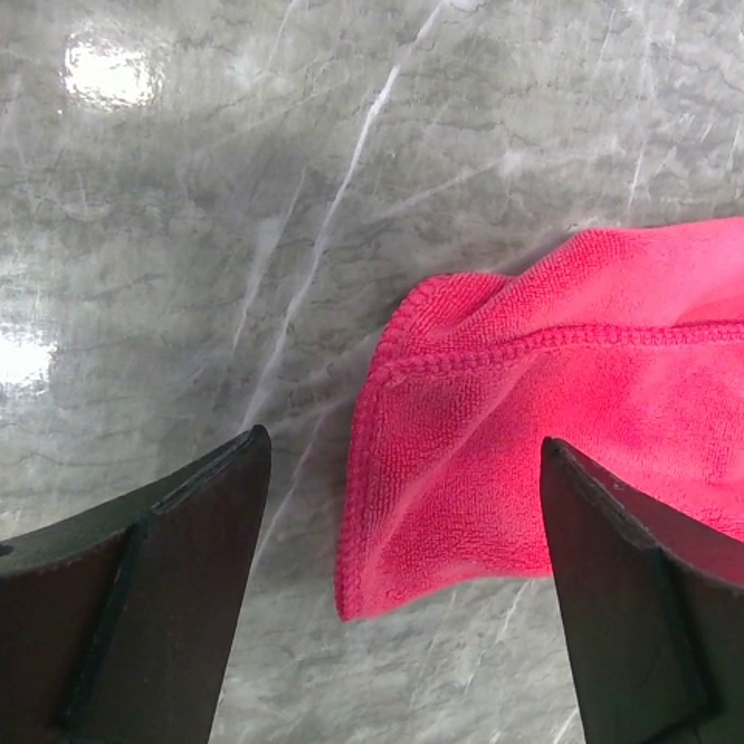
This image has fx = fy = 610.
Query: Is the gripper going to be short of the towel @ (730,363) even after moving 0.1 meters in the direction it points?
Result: no
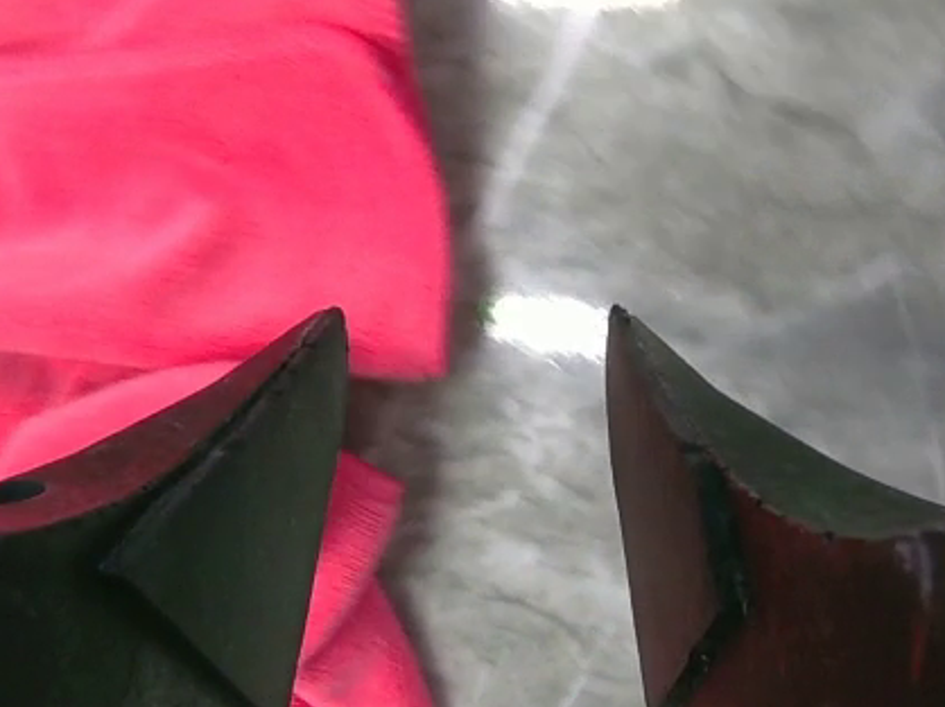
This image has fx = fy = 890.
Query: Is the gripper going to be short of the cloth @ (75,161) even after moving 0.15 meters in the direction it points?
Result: no
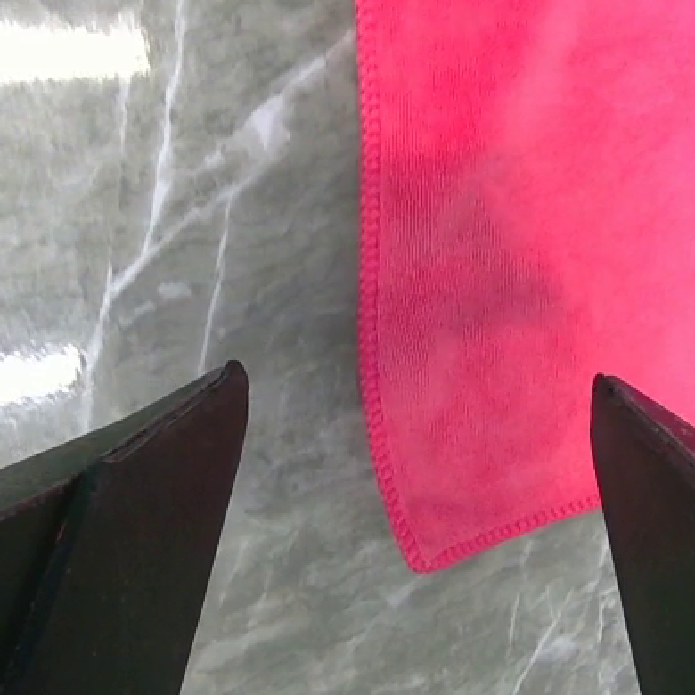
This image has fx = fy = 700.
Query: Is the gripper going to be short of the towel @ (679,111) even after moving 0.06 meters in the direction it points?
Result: yes
